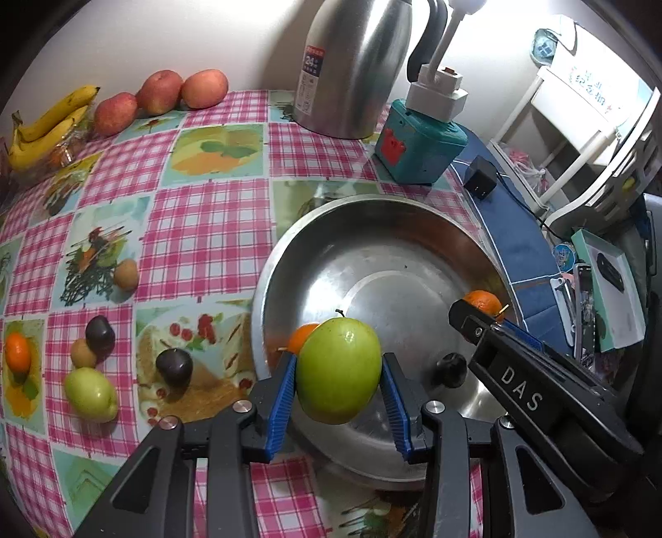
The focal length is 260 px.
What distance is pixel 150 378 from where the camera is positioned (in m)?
0.138

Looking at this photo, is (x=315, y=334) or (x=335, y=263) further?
(x=335, y=263)

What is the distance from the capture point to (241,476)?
4.5 cm

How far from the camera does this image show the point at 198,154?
0.732 feet

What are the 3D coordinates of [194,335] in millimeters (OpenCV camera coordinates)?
(-100, 31, 159)

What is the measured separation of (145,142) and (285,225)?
0.243 meters

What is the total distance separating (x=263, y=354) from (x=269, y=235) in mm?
107

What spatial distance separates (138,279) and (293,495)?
194 millimetres

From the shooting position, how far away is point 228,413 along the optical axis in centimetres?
6.7

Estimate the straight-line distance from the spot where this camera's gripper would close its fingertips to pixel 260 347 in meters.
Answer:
0.043

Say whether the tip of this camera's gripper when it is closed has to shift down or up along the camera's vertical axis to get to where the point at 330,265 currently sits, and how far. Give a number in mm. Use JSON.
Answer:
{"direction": "up", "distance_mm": 56}

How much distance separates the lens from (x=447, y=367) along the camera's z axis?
0.565 feet

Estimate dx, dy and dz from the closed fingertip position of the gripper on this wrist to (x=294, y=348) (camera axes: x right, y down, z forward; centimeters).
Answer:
(-2.4, -0.1, 1.5)

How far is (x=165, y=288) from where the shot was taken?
165 millimetres

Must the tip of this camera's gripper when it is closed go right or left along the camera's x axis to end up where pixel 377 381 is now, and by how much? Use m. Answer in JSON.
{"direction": "right", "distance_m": 0.018}

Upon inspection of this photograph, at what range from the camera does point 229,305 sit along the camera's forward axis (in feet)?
0.568

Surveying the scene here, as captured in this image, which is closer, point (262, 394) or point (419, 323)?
point (262, 394)

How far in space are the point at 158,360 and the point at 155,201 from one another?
159mm

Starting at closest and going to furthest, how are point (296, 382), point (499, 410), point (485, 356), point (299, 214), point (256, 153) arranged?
1. point (485, 356)
2. point (296, 382)
3. point (499, 410)
4. point (299, 214)
5. point (256, 153)

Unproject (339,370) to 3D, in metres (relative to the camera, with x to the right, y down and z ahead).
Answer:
(0.002, 0.030, 0.093)

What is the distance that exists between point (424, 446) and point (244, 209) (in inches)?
8.58

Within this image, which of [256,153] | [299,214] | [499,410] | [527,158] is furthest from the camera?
[527,158]

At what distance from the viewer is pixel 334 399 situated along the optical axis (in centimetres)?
9.3

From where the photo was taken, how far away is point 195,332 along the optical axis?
159 millimetres

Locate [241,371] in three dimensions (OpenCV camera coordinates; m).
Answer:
(-0.064, 0.054, 0.158)

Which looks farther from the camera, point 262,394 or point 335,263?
point 335,263

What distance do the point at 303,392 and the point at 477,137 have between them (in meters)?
0.613
